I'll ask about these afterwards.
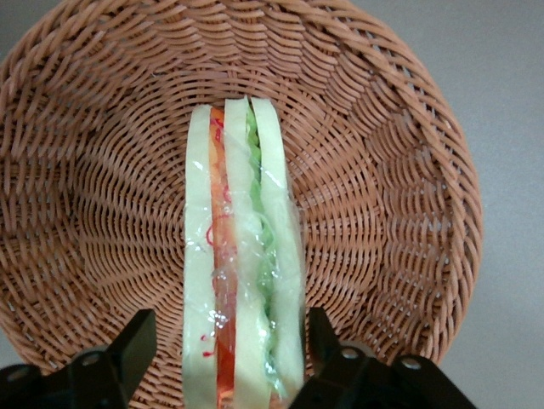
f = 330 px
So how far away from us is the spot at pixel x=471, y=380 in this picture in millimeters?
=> 256
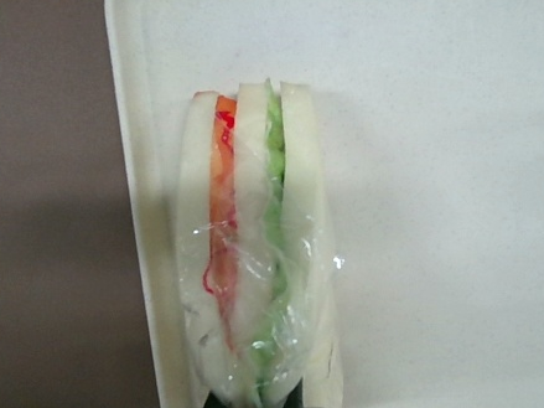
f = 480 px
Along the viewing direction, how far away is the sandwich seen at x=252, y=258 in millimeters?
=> 141
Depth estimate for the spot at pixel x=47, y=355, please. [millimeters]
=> 232
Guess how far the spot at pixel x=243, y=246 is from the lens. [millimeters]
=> 143
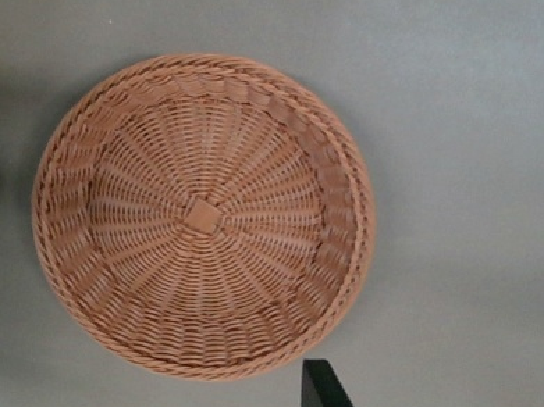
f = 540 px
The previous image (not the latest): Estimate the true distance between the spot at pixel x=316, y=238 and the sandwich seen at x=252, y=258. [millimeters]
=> 23
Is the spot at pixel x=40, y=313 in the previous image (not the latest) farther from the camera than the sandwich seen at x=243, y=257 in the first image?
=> Yes.
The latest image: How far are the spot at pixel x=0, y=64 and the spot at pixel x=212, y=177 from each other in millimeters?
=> 220
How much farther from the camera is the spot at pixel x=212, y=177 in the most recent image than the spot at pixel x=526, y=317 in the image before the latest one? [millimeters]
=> 267
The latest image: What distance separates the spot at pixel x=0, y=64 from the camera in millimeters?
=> 466
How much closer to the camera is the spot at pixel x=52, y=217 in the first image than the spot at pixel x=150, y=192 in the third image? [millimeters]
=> 264
